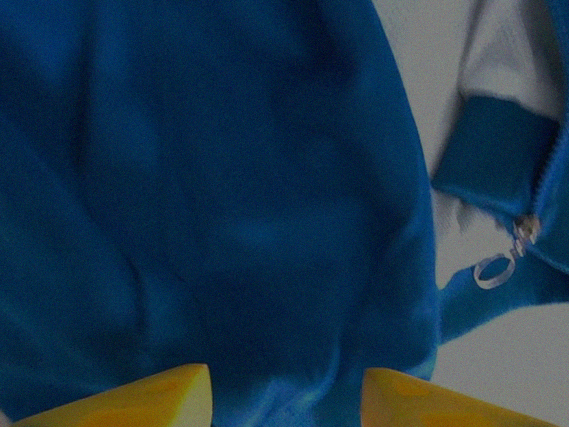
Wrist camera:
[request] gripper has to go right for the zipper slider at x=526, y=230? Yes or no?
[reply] Yes
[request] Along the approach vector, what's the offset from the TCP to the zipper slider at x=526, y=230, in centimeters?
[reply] 10.9 centimetres.
